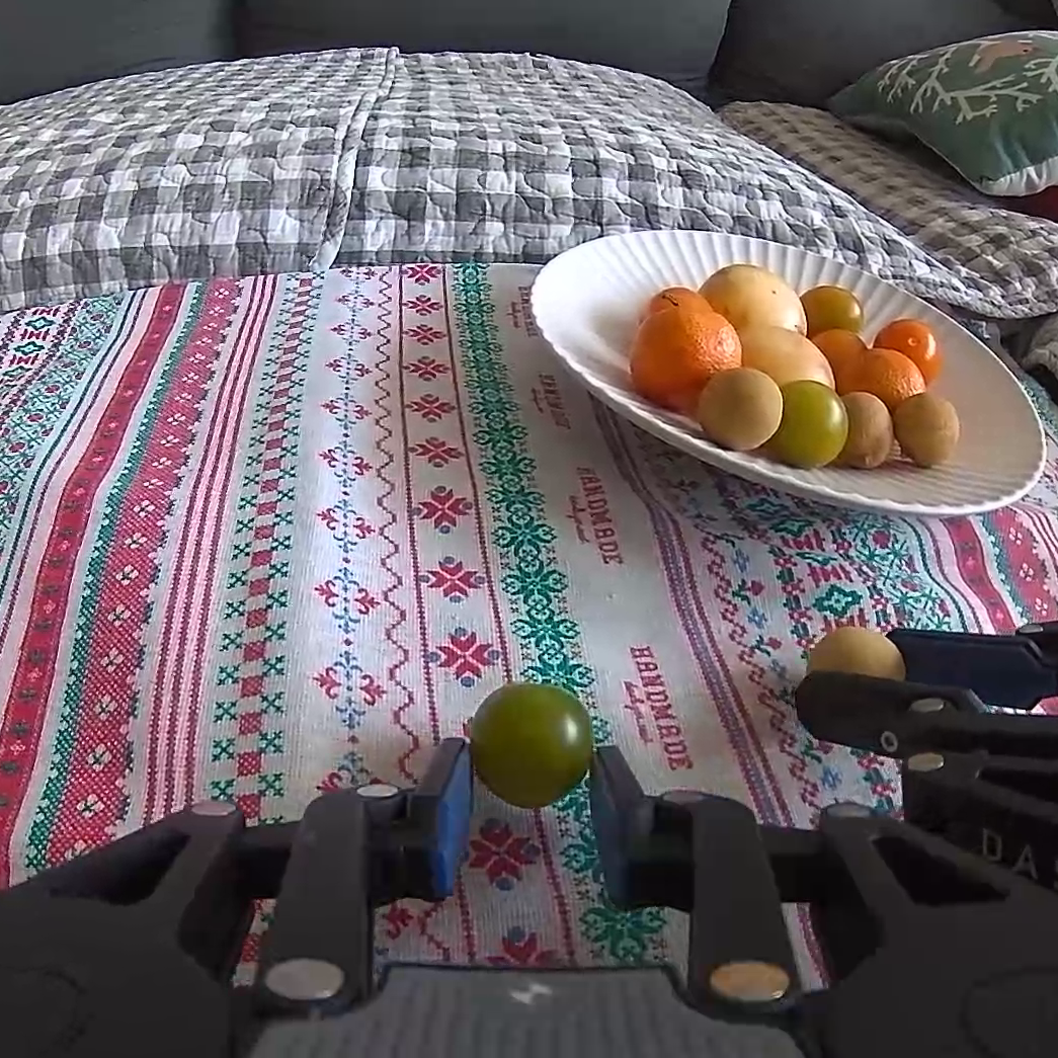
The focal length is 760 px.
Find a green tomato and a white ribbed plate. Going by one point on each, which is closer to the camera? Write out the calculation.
Green tomato: at (532, 733), depth ≈ 14.8 cm
White ribbed plate: at (588, 299), depth ≈ 29.1 cm
Depths: 14.8 < 29.1
Closer to the camera: green tomato
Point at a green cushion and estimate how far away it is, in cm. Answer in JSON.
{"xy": [1027, 111], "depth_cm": 39.4}
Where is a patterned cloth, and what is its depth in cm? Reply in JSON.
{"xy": [87, 568], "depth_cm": 20.1}
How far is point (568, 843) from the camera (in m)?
0.168
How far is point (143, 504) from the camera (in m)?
0.220
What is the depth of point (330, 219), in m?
0.331
